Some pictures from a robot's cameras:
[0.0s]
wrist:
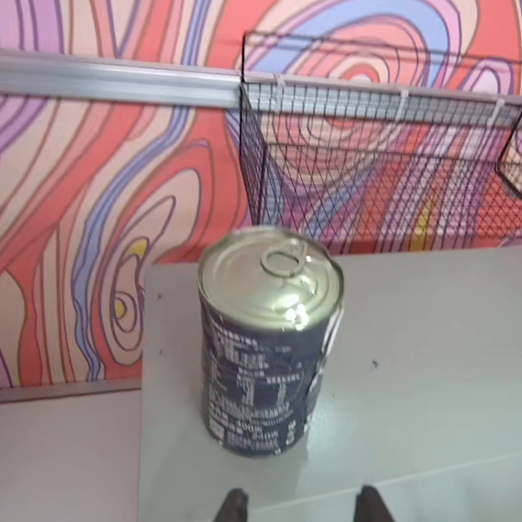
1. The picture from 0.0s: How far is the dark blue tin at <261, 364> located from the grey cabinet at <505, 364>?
~9.1 inches
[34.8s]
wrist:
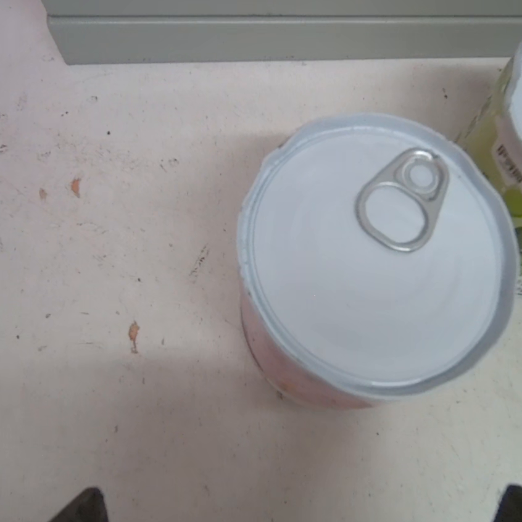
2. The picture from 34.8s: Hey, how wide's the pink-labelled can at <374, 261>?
~3.0 inches
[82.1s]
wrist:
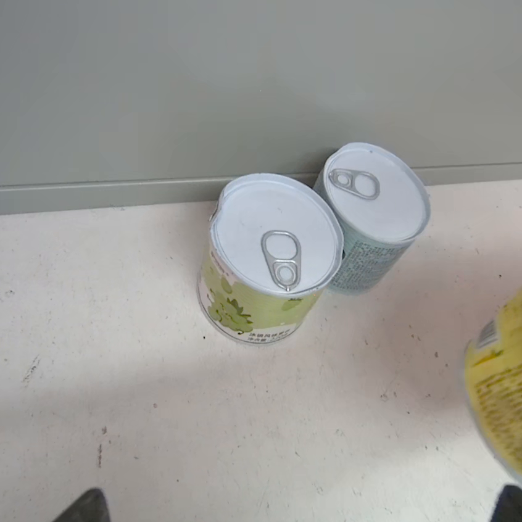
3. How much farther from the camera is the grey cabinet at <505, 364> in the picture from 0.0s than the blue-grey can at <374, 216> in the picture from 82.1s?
3.3 inches
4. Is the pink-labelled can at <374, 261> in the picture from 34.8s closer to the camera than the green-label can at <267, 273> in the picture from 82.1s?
yes
